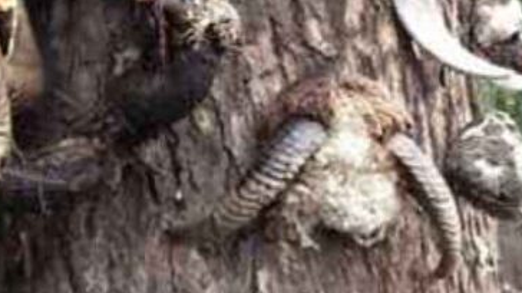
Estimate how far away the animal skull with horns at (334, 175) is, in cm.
126.7
